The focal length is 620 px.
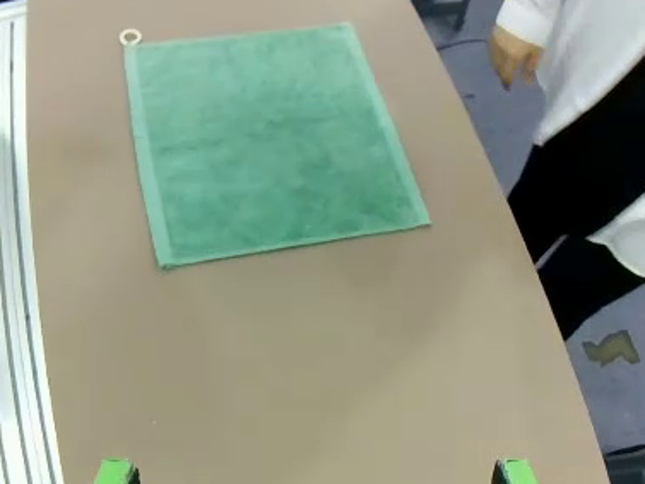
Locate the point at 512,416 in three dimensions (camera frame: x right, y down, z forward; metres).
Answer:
(0.221, 0.197, 0.675)

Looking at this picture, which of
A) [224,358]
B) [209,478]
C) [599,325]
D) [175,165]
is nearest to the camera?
[209,478]

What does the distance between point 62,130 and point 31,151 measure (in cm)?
4.8

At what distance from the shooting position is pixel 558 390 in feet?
2.308

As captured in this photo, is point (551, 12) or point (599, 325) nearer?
point (551, 12)

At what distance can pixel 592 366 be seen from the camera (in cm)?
173.5

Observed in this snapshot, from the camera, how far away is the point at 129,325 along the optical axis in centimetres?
64.0

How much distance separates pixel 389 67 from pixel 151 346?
0.523 meters

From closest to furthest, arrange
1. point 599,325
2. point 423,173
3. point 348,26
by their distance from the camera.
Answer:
point 423,173 → point 348,26 → point 599,325

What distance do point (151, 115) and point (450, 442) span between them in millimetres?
539

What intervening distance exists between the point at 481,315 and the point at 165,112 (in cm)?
47.1

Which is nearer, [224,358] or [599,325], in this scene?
[224,358]

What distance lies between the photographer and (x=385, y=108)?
0.845 meters

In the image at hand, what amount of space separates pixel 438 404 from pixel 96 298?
39.6cm

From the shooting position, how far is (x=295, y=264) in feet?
2.332

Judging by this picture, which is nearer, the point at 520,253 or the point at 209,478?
the point at 209,478

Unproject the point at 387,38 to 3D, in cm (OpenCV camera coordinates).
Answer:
(10.0, -31.1, 91.4)

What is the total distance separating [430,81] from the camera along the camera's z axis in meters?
0.890

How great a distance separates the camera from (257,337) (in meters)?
0.661

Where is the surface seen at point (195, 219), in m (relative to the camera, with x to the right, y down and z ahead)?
(-0.146, -0.027, 0.713)

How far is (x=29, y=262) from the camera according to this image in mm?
797

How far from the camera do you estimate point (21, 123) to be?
89.6cm

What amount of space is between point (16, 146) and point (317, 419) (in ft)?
2.053
